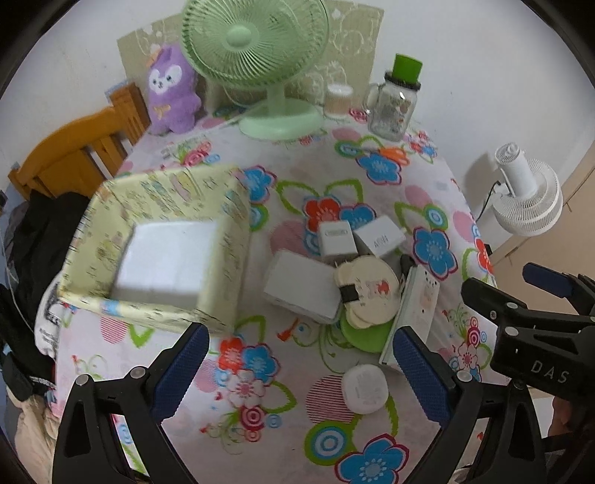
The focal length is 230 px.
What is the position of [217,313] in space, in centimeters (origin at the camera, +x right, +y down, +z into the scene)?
(-6.3, 4.1, 16.4)

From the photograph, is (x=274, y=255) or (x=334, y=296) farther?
(x=274, y=255)

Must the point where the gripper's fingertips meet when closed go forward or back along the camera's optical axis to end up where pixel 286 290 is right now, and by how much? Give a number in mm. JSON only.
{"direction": "forward", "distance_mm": 94}

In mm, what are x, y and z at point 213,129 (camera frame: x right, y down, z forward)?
(-182, -276, 401)

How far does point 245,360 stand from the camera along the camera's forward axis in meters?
0.218

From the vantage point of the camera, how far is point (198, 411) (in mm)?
187

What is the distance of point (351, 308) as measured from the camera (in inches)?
8.34

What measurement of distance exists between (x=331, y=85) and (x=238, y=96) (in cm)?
22.4

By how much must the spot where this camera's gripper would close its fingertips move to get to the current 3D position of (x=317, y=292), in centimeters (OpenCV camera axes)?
(1.8, -0.2, 9.4)

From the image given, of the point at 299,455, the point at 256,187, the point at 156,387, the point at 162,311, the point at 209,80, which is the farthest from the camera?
the point at 209,80

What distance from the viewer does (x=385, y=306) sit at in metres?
0.224

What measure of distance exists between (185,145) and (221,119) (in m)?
0.110

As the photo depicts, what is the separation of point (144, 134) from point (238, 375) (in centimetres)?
57.9

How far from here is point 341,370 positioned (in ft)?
0.713

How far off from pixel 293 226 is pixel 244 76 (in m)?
0.237

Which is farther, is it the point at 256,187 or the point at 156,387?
the point at 256,187

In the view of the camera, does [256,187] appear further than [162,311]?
Yes

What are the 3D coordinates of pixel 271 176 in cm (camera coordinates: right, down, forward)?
(-4.3, -12.8, 33.4)

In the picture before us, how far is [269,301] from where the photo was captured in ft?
0.803

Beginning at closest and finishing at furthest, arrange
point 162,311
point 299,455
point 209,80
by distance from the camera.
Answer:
point 162,311 → point 299,455 → point 209,80

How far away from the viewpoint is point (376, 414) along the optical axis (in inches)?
7.61

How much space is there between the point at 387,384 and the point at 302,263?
0.164 metres

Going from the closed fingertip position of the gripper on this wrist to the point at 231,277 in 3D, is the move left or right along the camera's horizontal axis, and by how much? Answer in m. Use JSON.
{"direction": "left", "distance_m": 0.061}

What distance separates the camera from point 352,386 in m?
0.195

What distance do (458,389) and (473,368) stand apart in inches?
9.72

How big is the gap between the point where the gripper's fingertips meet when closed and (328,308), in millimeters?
93

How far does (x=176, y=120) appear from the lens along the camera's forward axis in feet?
1.208
